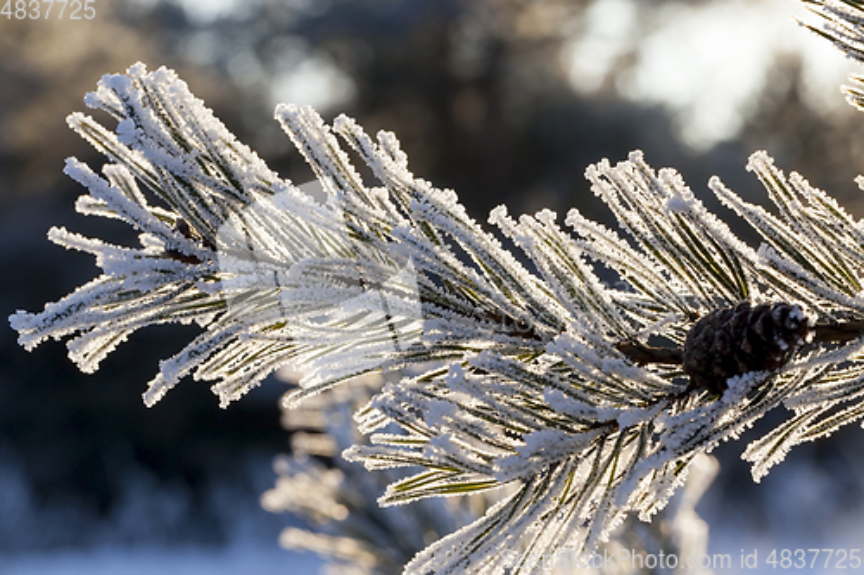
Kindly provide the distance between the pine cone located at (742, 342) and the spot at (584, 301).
around 4.6 centimetres
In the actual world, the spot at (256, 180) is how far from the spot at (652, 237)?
around 12.3 centimetres
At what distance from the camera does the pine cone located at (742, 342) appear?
around 22.6 centimetres
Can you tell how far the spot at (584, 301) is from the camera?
around 24.2 centimetres
